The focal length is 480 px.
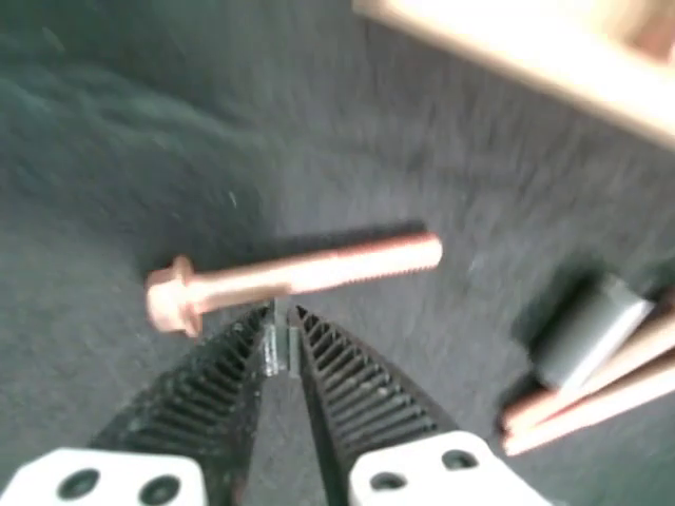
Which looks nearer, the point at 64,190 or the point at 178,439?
the point at 178,439

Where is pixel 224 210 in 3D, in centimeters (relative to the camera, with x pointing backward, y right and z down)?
(-13.6, -3.2, -1.2)

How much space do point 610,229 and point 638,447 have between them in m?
0.092

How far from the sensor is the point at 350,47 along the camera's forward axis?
12.1 cm

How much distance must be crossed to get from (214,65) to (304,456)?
13.1 cm

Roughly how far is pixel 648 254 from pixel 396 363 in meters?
0.085

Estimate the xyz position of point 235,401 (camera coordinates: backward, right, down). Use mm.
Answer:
(-93, -20, 29)

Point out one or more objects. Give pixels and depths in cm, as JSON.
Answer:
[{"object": "loose copper bolt", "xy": [290, 275], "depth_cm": 13.7}]

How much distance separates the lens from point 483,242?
0.144 metres

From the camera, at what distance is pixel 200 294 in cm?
13.6

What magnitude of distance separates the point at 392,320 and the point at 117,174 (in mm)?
92

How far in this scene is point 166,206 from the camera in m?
0.135

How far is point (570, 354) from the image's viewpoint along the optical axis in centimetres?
14.8

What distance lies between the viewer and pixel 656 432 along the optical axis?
0.575ft

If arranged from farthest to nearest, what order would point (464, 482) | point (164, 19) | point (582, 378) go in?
1. point (582, 378)
2. point (164, 19)
3. point (464, 482)

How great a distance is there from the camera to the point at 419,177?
0.135m

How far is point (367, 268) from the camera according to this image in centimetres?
13.8

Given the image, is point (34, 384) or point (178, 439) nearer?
point (178, 439)
